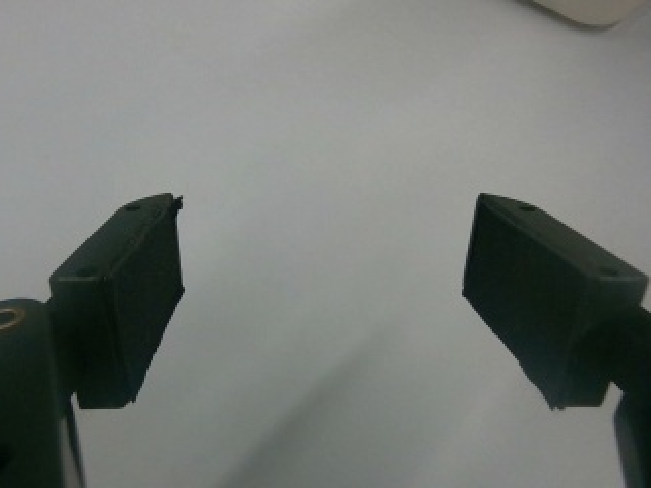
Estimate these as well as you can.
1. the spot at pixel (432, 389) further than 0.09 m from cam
Yep.
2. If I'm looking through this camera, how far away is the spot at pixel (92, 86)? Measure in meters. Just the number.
0.227
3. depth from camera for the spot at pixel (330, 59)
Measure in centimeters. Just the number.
25.4
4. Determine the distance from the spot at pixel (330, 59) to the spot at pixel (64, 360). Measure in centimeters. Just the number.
22.7
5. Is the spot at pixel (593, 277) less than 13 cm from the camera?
Yep.
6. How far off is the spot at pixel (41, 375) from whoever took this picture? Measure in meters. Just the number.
0.059
